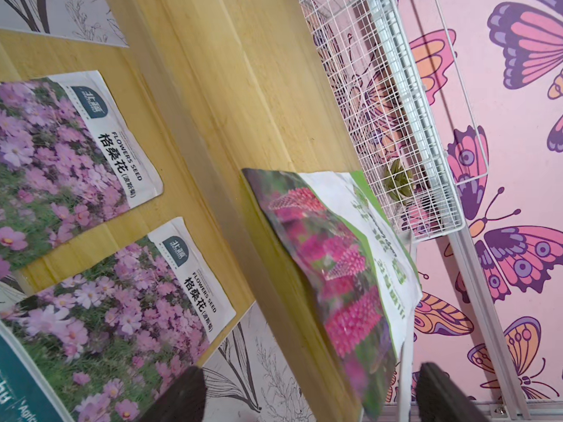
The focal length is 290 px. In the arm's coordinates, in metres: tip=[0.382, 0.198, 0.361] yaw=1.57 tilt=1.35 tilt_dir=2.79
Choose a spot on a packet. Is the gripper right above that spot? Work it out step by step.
Packet: pixel (27, 163)
Where the gripper would land: (61, 420)
Gap right in the image: about -0.086 m
Gap up in the image: about 0.125 m
Image right, in the arm's axes = (cos(yaw), sin(yaw)) = (cos(1.57), sin(1.57)) = (0.001, 1.000)
Image up, in the arm's axes = (-sin(yaw), cos(yaw)) = (-1.000, 0.001)
Move = gap right * image right + gap up * image up = -0.086 * (0.001, 1.000) + 0.125 * (-1.000, 0.001) = (-0.125, -0.086) m
Target = tip + move = (0.382, 0.198) + (-0.125, -0.086) = (0.257, 0.112) m
Length of the move = sqrt((-0.125)^2 + (-0.086)^2) = 0.152 m
Lined up (within 0.02 m)? 0.152 >= 0.02, so no
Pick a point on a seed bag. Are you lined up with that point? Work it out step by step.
Seed bag: pixel (70, 362)
Where the gripper would land: (61, 420)
Gap right in the image: about -0.010 m (measured parallel to the ground, though from here the point appears right of the landing spot)
Gap up in the image: about 0.027 m
Image right, in the arm's axes = (cos(yaw), sin(yaw)) = (cos(1.57), sin(1.57)) = (0.001, 1.000)
Image up, in the arm's axes = (-sin(yaw), cos(yaw)) = (-1.000, 0.001)
Move = gap right * image right + gap up * image up = -0.010 * (0.001, 1.000) + 0.027 * (-1.000, 0.001) = (-0.027, -0.010) m
Target = tip + move = (0.382, 0.198) + (-0.027, -0.010) = (0.355, 0.188) m
Length of the move = sqrt((-0.027)^2 + (-0.010)^2) = 0.029 m
Lined up (within 0.02 m)? 0.029 >= 0.02, so no
